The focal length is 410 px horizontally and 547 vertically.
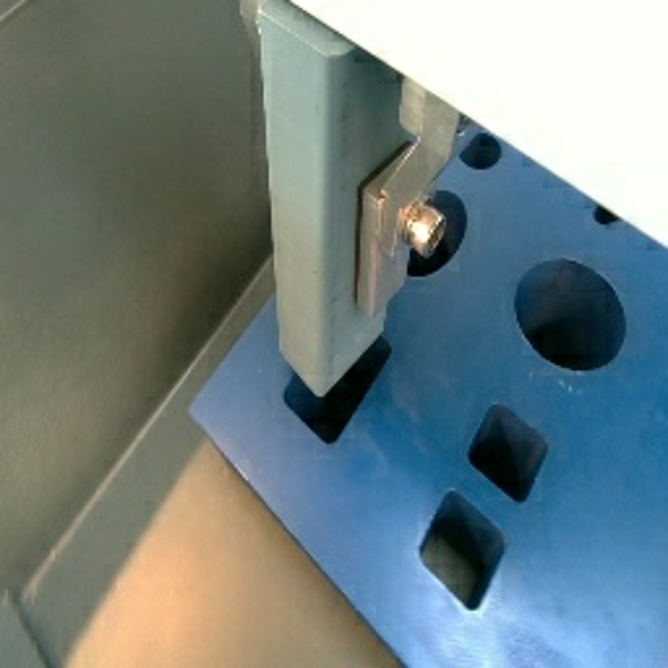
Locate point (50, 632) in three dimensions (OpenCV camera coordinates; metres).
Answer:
(-0.129, 0.105, 0.188)

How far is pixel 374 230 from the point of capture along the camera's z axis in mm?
109

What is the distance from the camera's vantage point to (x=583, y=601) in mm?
127

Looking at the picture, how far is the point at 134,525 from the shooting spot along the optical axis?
8.05 inches

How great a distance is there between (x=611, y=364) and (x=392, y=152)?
0.378 feet

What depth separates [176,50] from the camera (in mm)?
199

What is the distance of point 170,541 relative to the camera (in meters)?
0.20

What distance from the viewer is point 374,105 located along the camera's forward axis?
95 mm

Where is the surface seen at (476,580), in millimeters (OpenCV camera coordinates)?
(65, 80, 174)

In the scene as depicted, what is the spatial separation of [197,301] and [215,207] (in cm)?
4.2

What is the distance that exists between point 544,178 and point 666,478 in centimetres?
11.4

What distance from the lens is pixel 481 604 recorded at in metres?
0.13

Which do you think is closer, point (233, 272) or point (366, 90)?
point (366, 90)

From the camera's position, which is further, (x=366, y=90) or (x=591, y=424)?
(x=591, y=424)

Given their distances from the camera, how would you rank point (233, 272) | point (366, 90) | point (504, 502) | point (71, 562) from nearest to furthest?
point (366, 90), point (504, 502), point (71, 562), point (233, 272)

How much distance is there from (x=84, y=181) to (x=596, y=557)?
0.752 ft

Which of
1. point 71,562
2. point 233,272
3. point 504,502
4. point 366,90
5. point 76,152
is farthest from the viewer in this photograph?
point 233,272

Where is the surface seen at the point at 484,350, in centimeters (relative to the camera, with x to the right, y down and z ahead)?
(6.4, 0.5, 16.6)

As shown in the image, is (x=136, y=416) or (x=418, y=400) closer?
(x=418, y=400)

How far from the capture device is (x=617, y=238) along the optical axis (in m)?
0.18

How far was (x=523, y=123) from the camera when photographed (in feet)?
0.20

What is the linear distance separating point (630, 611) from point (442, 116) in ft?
0.41

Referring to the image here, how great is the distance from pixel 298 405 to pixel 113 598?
0.372 ft
